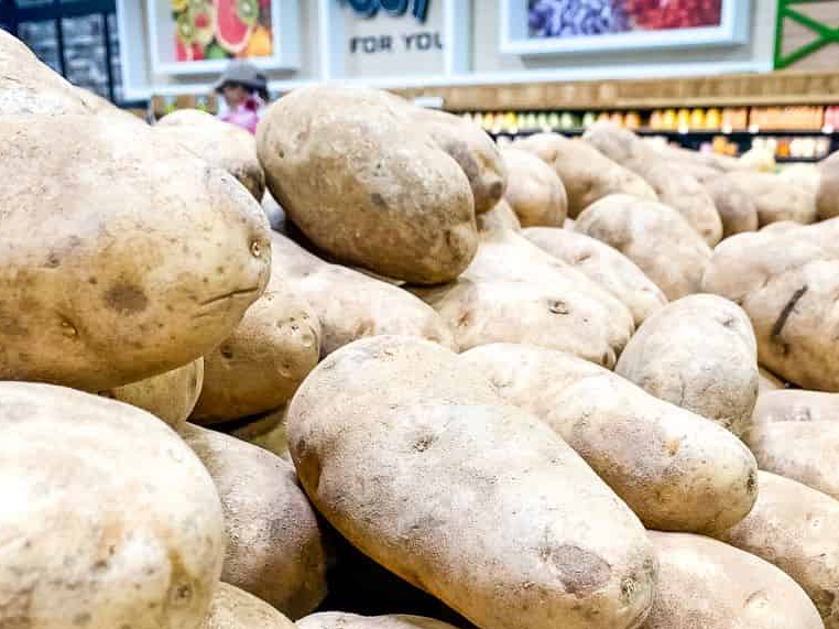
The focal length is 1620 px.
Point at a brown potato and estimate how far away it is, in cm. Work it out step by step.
Location: (468, 445)
Opposite edges: (307, 377), (638, 622)
Apparent size = sqrt((638 - 307)^2 + (622 - 377)^2) = 412 px
Actual size: about 12.0 cm
Distance = focal length * actual size / apparent size = 1620 * 12.0 / 412 = 47.2 cm
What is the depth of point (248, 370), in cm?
54.3
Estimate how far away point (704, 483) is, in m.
0.52
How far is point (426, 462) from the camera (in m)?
0.47
